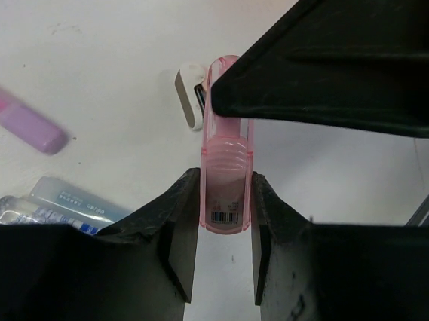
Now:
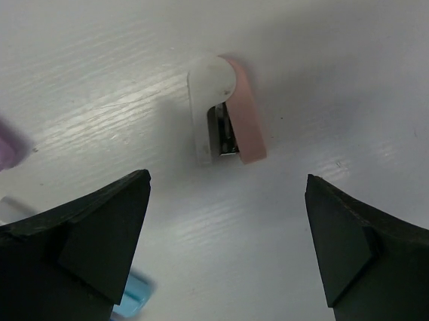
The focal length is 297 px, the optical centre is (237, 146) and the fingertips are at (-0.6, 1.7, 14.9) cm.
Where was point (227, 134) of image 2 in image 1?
[204, 99]
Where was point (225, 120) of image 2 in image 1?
[203, 93]
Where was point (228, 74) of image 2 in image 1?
[200, 68]
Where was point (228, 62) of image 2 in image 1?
[199, 64]
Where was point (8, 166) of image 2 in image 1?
[53, 149]
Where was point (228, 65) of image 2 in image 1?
[200, 66]
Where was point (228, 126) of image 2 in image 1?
[205, 96]
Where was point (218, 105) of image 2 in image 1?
[198, 84]
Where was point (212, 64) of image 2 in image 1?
[192, 64]
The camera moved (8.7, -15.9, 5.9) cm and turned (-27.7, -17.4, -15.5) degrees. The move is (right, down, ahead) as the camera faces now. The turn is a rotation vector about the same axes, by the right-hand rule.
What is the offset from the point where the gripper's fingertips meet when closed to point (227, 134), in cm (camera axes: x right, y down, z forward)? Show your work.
Same point in image 1: (204, 99)
Lens distortion: small
Without the rotation = (204, 99) rotated by (27.7, 17.4, 15.5) degrees = (340, -73)
Parallax in y = -73 - 134 = -207 px
Pixels from centre = -73 - 146 = -219 px
Depth = (focal length * move down - pixels from centre * move ahead) / parallax = (297 * (-15.9) - (-219) * 5.9) / (-207) = (-4722.3 - (-1292.1)) / (-207) = -3430.2 / (-207) = 16.6 cm
Right of the camera = (x - centre x) * depth / focal length = (227 - 237) * 16.6 / 297 = -0.6 cm
Down from the camera = (y - centre y) * depth / focal length = (134 - 146) * 16.6 / 297 = -0.7 cm
From the fingertips = (right, down, depth) - fingertips = (-0.6, -0.7, 16.6) - (-0.6, 1.7, 14.9) = (0.0, -2.4, 1.7) cm
Would closing now pinch that exact spot? no
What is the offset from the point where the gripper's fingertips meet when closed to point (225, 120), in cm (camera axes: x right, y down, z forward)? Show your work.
Same point in image 1: (203, 93)
Lens distortion: small
Without the rotation = (203, 93) rotated by (27.7, 17.4, 15.5) degrees = (341, -83)
Parallax in y = -83 - 120 = -203 px
Pixels from centre = -83 - 146 = -229 px
Depth = (focal length * move down - pixels from centre * move ahead) / parallax = (297 * (-15.9) - (-229) * 5.9) / (-203) = (-4722.3 - (-1351.1)) / (-203) = -3371.2 / (-203) = 16.6 cm
Right of the camera = (x - centre x) * depth / focal length = (225 - 237) * 16.6 / 297 = -0.7 cm
Down from the camera = (y - centre y) * depth / focal length = (120 - 146) * 16.6 / 297 = -1.5 cm
From the fingertips = (right, down, depth) - fingertips = (-0.7, -1.5, 16.6) - (-0.6, 1.7, 14.9) = (-0.1, -3.2, 1.7) cm
Would closing now pinch that exact spot? no
